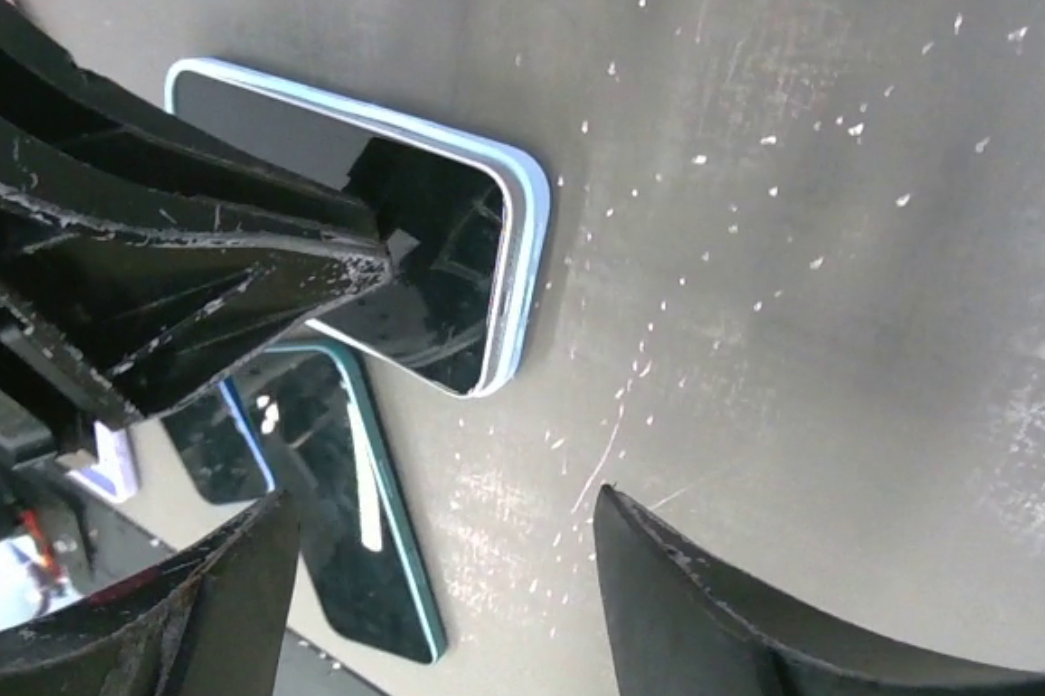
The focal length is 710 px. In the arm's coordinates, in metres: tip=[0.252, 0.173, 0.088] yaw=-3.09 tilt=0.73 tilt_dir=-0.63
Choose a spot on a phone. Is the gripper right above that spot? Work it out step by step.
Phone: pixel (460, 203)
Going straight down, the gripper lands at: (603, 385)
Error right in the image ≈ -0.039 m
Error up in the image ≈ 0.051 m
Image right, in the arm's axes = (cos(yaw), sin(yaw)) = (cos(-3.09), sin(-3.09)) = (-0.999, -0.052)
Image up, in the arm's axes = (-sin(yaw), cos(yaw)) = (0.052, -0.999)
Move = error right × image right + error up × image up = -0.039 × (-0.999, -0.052) + 0.051 × (0.052, -0.999) = (0.042, -0.049) m
New position = tip + move = (0.252, 0.173) + (0.042, -0.049) = (0.294, 0.124) m
Length of the move = √(0.042² + (-0.049)²) = 0.065 m
Lined up (within 0.02 m)? 0.065 ≥ 0.02, so no
